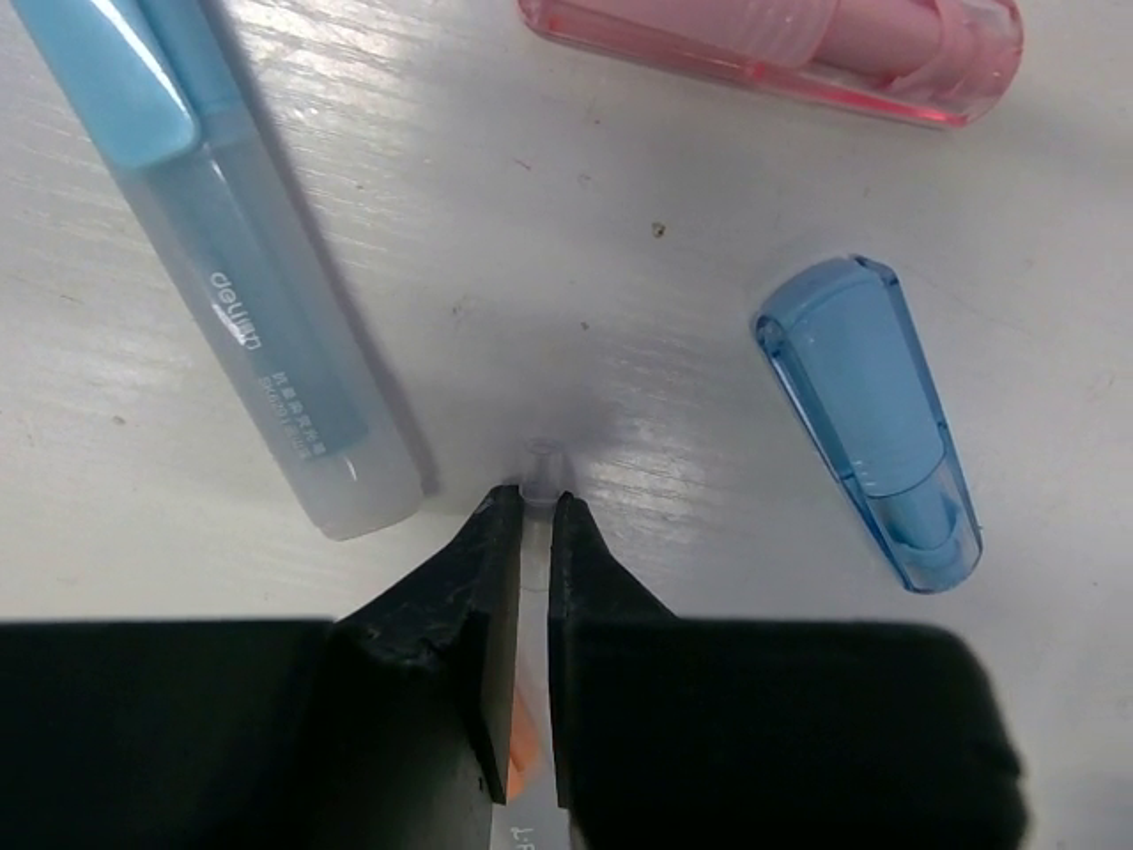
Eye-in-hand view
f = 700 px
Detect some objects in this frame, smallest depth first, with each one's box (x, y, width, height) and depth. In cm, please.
blue pen cap: [14, 0, 186, 172], 9.9 cm
blue highlighter pen: [14, 0, 407, 538], 10.0 cm
pink plastic tube: [520, 0, 503, 126], 11.4 cm
blue pen cap: [752, 257, 231, 336], 12.8 cm

